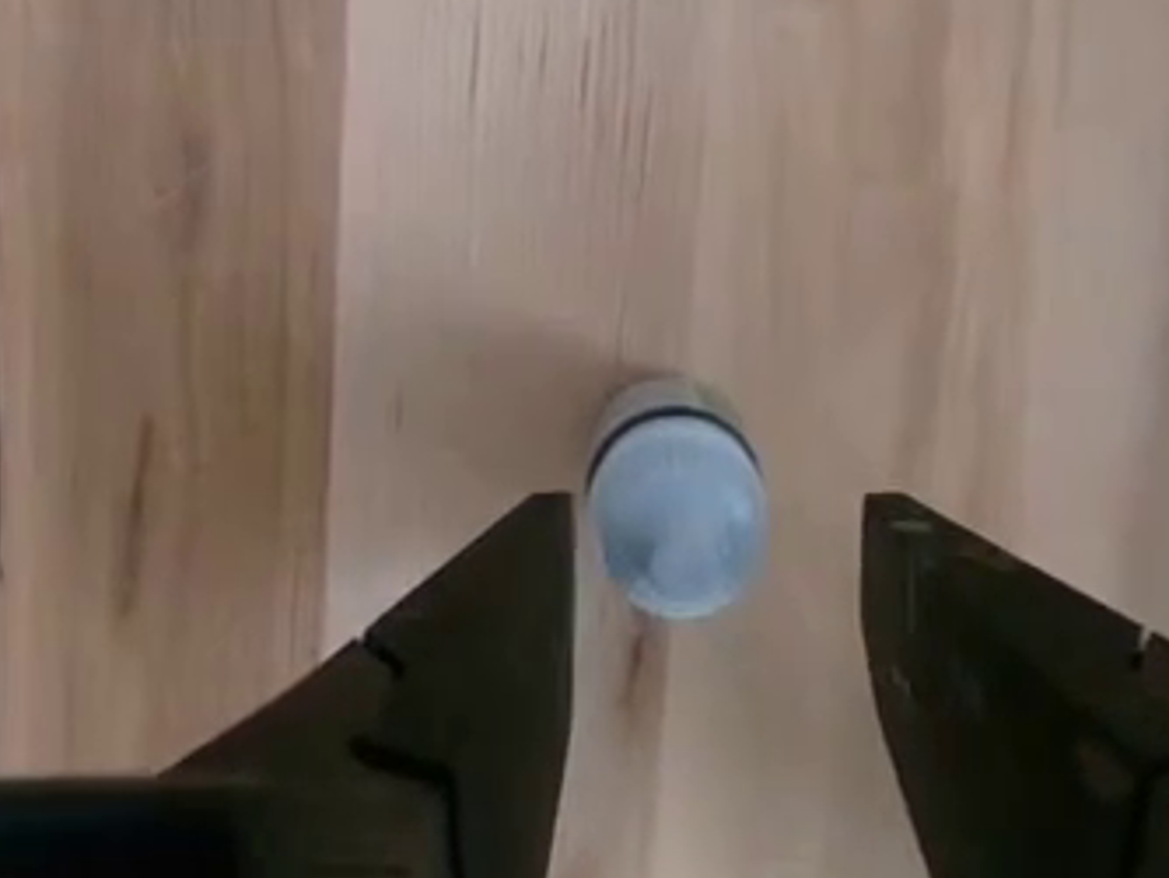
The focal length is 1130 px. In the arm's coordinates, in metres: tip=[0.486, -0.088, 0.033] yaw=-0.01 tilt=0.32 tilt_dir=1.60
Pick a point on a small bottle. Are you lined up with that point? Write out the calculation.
Small bottle: at (677, 494)
Where the gripper would land: (728, 536)
Gap right in the image ≈ -0.005 m
Gap up in the image ≈ 0.005 m
Image right, in the arm's axes = (cos(yaw), sin(yaw)) = (cos(-0.01), sin(-0.01)) = (1.000, -0.010)
Image up, in the arm's axes = (-sin(yaw), cos(yaw)) = (0.010, 1.000)
Move = gap right · image right + gap up · image up = -0.005 · (1.000, -0.010) + 0.005 · (0.010, 1.000) = (-0.005, 0.005) m
New position = tip + move = (0.486, -0.088) + (-0.005, 0.005) = (0.481, -0.083) m
Length of the move = √((-0.005)² + 0.005²) = 0.007 m
Lined up (within 0.02 m)? 0.007 < 0.02, so yes
